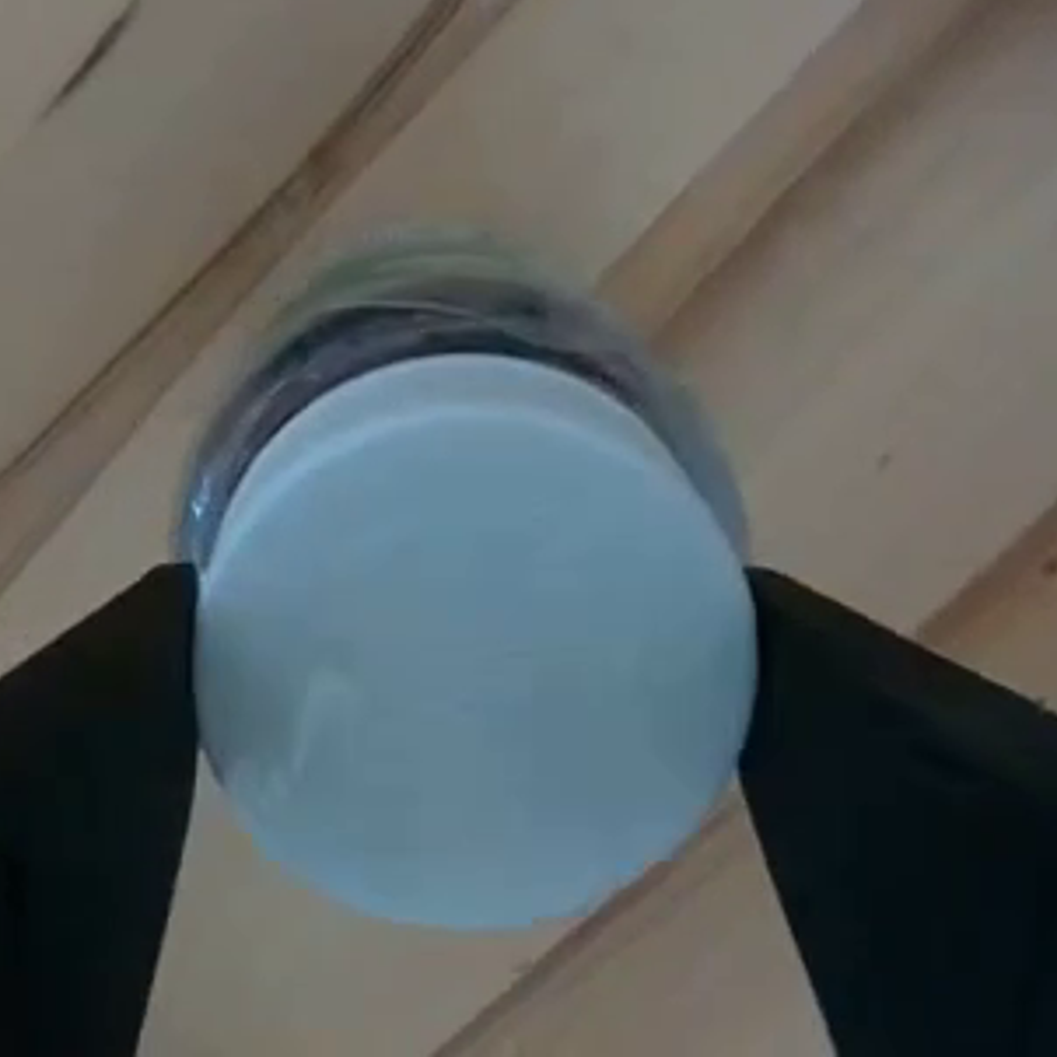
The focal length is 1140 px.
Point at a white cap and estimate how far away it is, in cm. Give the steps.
Pixel: (477, 656)
Edges: (476, 355), (476, 925)
Size in pixels = 925 - 355 = 570 px
Physical size ≈ 4.9 cm
Distance from the camera = focal length · physical size / size in pixels = 1140 · 4.9 / 570 = 9.8 cm
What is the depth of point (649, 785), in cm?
9.4
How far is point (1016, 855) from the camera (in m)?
0.07
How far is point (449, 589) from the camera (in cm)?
9.1
